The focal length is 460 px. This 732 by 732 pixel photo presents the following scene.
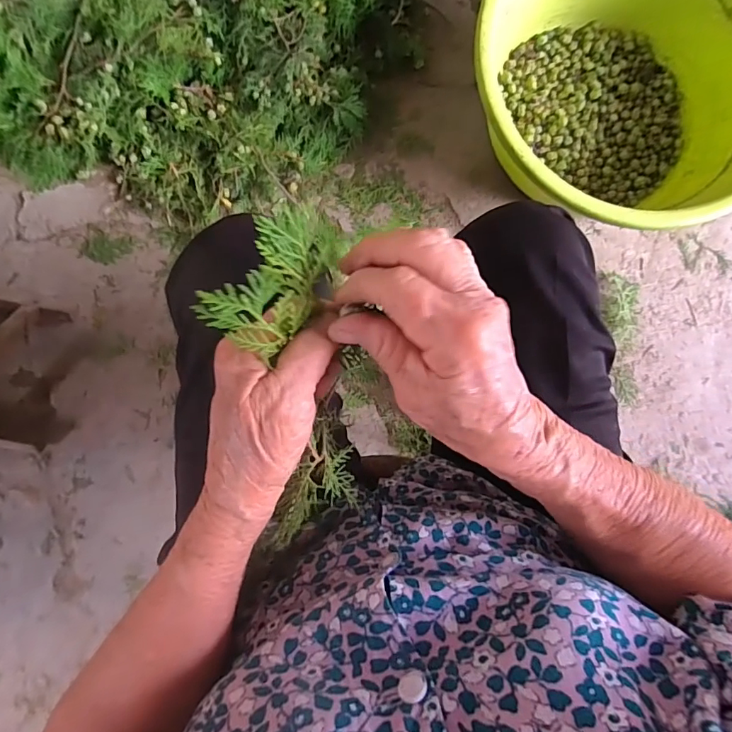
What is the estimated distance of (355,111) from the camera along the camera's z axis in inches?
26.72

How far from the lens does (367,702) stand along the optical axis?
0.21 m

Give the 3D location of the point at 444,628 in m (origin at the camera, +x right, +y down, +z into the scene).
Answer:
(0.041, 0.132, 0.237)

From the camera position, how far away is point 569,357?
12.91 inches

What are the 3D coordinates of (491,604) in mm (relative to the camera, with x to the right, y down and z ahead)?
(66, 122, 241)

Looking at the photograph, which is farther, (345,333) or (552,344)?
(552,344)

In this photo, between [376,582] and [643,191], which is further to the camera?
[643,191]

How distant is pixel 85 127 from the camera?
0.69 metres

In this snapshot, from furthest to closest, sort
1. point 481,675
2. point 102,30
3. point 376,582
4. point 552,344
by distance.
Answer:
1. point 102,30
2. point 552,344
3. point 376,582
4. point 481,675

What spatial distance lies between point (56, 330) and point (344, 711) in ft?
2.39

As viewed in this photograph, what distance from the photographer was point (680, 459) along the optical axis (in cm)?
76.3

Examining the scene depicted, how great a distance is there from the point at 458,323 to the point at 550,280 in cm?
17.6

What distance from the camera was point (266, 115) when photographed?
68.9 centimetres

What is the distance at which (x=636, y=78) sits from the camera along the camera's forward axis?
2.377 ft

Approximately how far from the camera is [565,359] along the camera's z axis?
1.078 ft

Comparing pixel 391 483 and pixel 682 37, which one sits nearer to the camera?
pixel 391 483

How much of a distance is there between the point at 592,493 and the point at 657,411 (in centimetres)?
63.6

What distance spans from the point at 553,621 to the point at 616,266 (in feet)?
2.29

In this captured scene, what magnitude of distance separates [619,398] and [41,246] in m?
0.97

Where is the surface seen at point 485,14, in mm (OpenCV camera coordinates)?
(154, -452, 559)

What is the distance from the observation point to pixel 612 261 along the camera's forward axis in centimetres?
75.8

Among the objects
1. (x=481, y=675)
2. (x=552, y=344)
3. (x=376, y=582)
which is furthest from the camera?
(x=552, y=344)

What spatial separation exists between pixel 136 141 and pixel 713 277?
3.202ft
